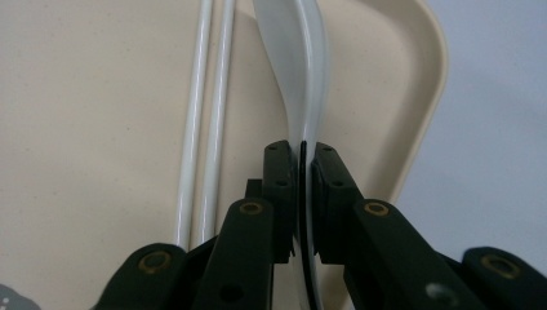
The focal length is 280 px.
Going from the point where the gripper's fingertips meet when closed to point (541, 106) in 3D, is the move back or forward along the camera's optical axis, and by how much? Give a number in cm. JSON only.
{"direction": "forward", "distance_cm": 1.9}

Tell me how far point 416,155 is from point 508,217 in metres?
0.05

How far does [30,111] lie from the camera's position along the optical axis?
108 millimetres

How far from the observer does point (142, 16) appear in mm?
114

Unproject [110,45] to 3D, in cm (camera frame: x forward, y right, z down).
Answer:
(11.2, -6.5, -4.4)

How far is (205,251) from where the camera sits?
68 mm

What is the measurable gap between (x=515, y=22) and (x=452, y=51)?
1.42 inches

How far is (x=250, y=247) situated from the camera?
0.06 m

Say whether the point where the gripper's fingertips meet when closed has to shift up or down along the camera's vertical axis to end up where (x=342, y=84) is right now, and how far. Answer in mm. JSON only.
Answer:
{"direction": "up", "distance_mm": 39}

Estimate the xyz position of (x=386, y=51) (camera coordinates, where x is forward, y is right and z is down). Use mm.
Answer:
(122, 50, -46)

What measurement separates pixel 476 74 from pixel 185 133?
0.439ft

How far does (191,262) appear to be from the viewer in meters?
0.06

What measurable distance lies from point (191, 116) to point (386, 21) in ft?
0.31

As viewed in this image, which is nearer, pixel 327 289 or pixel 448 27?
pixel 327 289

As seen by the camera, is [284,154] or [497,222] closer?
[284,154]

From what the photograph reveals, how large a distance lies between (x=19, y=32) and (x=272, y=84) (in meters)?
0.10

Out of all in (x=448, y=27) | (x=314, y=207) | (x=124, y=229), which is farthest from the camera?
(x=448, y=27)

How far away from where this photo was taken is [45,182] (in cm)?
10.6

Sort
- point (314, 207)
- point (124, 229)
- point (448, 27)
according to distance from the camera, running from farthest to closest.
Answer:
point (448, 27) > point (124, 229) > point (314, 207)

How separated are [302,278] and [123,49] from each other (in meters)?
0.11

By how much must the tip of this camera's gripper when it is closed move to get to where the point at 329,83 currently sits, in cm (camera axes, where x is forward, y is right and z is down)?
(0.4, 1.5, -3.8)

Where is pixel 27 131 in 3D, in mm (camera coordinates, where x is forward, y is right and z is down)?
(107, -94, -10)

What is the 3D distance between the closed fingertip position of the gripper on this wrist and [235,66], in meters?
0.05

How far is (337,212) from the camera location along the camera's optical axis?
0.08 meters

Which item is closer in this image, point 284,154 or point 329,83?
point 284,154

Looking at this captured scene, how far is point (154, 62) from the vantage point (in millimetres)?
113

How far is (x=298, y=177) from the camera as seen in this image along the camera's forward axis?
3.60 inches
